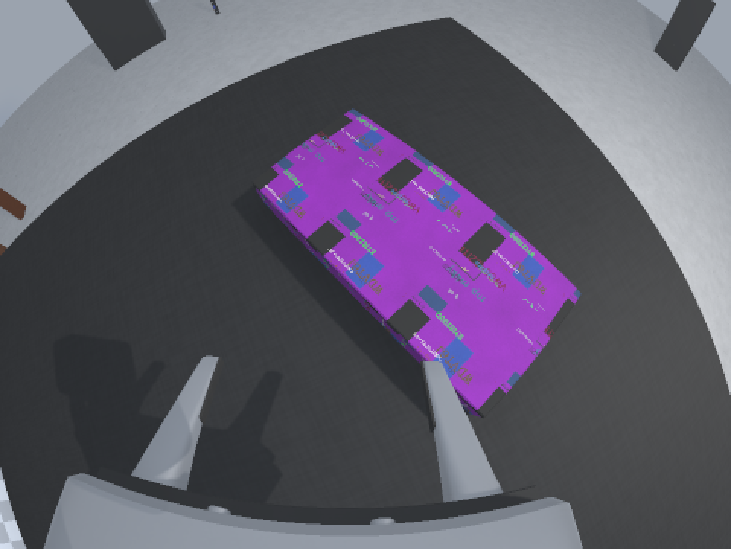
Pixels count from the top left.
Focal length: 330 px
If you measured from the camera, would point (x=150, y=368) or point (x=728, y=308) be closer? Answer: Should be point (x=150, y=368).
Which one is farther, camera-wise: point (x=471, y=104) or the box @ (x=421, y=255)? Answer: Point (x=471, y=104) is farther.
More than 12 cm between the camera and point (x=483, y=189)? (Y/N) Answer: Y
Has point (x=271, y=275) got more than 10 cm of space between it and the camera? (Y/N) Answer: Y
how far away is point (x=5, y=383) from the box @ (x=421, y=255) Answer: Approximately 48 cm.
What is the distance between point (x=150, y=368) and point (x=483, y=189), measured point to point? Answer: Estimated: 29 cm.
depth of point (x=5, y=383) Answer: The camera is 20 cm from point (x=5, y=383).
